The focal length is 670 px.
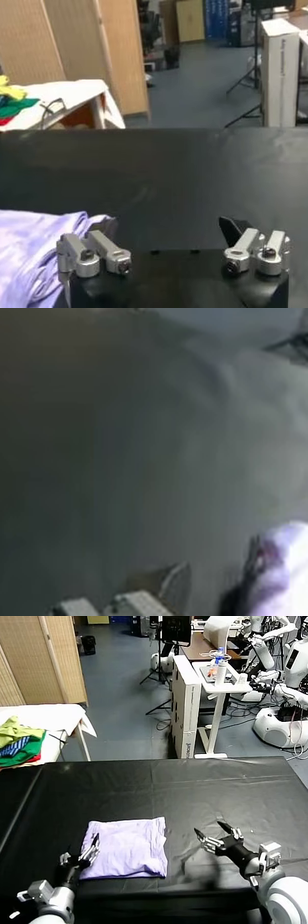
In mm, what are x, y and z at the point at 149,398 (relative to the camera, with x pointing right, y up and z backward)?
(-1, 41, -437)

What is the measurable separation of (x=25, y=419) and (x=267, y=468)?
139 millimetres

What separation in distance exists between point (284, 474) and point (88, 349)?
173 millimetres

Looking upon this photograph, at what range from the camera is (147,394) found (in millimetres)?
443

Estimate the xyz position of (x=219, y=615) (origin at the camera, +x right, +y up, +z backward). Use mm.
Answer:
(27, -61, -273)

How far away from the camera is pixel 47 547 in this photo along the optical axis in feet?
0.927

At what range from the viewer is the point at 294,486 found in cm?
38.4

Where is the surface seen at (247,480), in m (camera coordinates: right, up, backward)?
(0.054, -0.010, -0.377)

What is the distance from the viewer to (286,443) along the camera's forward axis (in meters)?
0.434

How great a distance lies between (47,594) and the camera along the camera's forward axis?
25.9 cm

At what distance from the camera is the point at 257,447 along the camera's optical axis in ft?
1.362

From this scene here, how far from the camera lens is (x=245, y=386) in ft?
1.650

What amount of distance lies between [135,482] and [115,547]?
58mm

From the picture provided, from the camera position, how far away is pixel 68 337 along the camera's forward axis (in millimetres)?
491

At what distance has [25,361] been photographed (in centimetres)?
43.6
